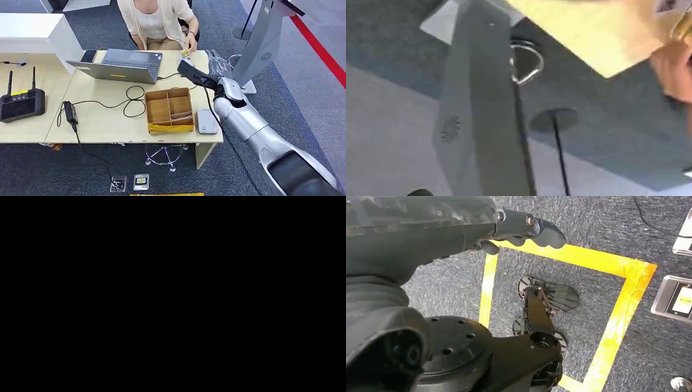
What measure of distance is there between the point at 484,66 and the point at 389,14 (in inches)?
18.04

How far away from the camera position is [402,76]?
5.756ft

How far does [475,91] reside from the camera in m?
1.19

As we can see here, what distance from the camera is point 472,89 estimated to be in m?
1.18

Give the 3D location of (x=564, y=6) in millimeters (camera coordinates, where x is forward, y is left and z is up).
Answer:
(461, -50, 106)

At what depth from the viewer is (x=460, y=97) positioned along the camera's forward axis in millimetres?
1193

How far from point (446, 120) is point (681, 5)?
2.808 ft

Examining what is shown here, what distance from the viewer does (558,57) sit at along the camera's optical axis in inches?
73.26

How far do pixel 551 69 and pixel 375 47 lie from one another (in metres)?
0.85

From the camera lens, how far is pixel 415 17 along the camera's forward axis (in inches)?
57.23

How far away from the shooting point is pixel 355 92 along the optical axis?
180.4 centimetres

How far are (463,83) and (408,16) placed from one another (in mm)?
438

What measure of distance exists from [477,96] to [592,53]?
687 mm

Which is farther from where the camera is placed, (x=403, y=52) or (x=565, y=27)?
(x=403, y=52)

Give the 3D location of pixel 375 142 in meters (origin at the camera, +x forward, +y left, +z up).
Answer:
(2.276, 0.911, -0.281)

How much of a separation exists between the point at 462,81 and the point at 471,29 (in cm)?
19.0

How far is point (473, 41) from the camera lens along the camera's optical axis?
127.2cm

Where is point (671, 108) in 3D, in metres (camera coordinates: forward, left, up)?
(2.476, -0.929, -0.074)

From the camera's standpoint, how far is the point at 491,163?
3.624 ft
